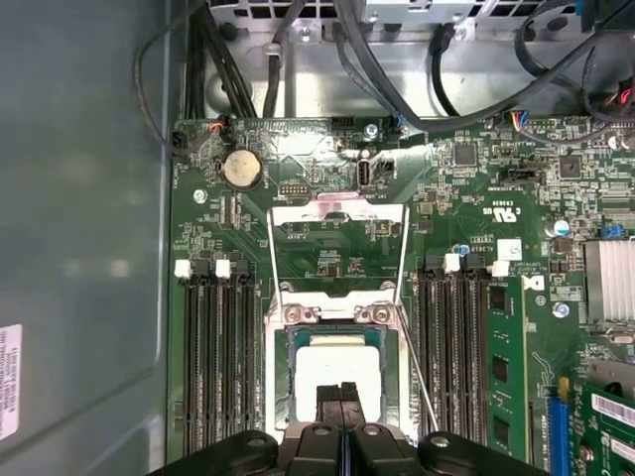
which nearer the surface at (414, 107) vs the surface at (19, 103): surface at (19, 103)
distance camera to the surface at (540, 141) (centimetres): 20.1
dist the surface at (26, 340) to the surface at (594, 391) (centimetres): 22.4
